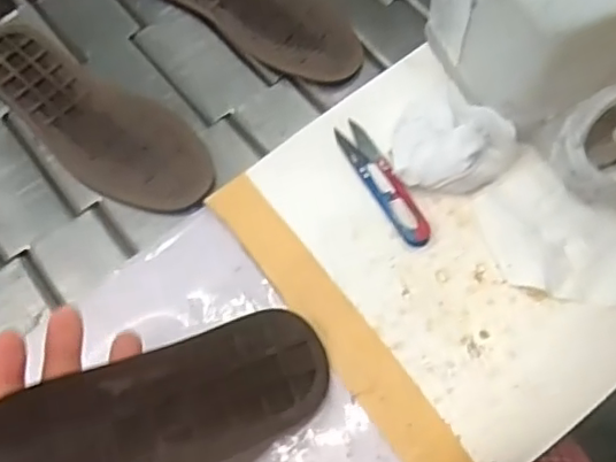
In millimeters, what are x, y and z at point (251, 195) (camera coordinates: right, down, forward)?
(-38, -24, 452)

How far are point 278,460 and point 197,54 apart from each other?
354mm

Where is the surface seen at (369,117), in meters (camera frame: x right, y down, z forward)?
(0.043, -0.080, 0.472)

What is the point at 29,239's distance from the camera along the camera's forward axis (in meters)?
0.508

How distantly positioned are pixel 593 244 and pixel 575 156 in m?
0.056

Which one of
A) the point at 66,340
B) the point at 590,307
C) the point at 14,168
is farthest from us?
the point at 14,168

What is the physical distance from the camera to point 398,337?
1.323 feet

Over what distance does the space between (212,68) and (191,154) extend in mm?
86

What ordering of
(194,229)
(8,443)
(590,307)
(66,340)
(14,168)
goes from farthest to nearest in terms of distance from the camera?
(14,168)
(194,229)
(590,307)
(66,340)
(8,443)

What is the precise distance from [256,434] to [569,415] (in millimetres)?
182

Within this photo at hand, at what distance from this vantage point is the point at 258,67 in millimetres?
564

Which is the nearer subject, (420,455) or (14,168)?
(420,455)

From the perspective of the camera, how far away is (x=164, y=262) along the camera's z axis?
17.28 inches

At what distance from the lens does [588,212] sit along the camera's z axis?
1.406 ft

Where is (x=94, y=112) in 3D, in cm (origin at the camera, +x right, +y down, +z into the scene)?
(-17.6, -9.8, 55.2)

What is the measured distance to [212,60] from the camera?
1.873 ft

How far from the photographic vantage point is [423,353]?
39.8 cm

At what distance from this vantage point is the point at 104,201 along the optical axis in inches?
20.58

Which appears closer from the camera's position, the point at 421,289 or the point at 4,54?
the point at 421,289

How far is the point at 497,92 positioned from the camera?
1.437ft

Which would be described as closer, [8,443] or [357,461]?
[8,443]

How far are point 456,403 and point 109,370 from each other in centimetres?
19.6

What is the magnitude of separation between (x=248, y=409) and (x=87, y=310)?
5.28 inches
